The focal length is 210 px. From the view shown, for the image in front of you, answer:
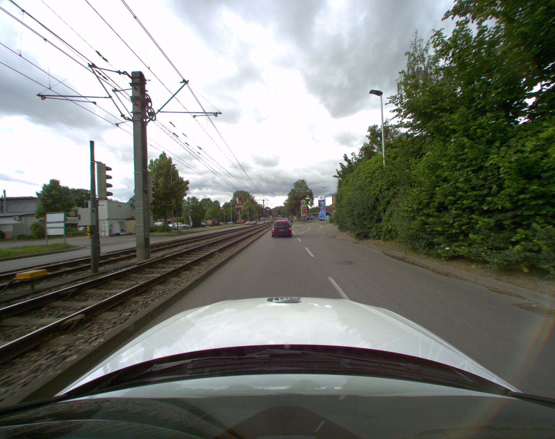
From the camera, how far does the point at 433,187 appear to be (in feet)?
20.9

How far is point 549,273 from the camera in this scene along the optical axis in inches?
165

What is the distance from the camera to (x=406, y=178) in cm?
787

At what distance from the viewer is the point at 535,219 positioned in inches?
161

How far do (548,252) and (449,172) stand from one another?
266cm

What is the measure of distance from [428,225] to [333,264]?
3083mm

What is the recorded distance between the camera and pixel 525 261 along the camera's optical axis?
4264 millimetres

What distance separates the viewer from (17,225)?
3563 centimetres

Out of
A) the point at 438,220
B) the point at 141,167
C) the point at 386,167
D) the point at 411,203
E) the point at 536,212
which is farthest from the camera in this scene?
the point at 386,167

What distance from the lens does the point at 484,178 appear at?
4.80 metres

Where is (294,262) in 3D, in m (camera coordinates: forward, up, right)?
(7.37, -1.54, 0.47)

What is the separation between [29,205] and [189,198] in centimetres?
2953

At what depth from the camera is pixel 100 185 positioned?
21.0 feet

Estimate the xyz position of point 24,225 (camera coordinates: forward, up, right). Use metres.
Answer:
(36.59, -1.23, -45.26)

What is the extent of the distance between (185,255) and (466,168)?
10.0 meters

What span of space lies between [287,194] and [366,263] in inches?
2772

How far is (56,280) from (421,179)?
10.8 meters

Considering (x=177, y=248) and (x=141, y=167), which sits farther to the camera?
(x=177, y=248)

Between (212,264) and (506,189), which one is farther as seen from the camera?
(212,264)

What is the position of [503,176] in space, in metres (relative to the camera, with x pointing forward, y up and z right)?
(4.02, 0.80, 4.29)

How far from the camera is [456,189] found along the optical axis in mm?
5718

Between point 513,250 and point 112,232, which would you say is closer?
point 513,250

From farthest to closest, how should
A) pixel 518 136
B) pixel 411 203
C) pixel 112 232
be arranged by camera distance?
1. pixel 112 232
2. pixel 411 203
3. pixel 518 136
